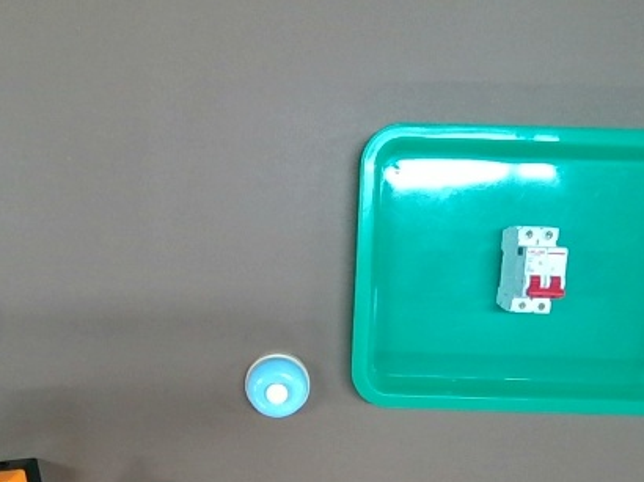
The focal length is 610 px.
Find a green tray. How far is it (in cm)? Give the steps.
Pixel: (633, 200)
Edge pixels: (536, 409), (545, 127)
Size in the image = √((545 - 536)² + (409 - 127)²) = 282 px
Physical size ≈ 26.4 cm
Depth = focal length · physical size / size in the image = 610 · 26.4 / 282 = 57.1 cm
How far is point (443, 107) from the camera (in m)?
0.566
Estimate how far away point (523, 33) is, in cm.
55.3
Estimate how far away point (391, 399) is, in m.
0.586
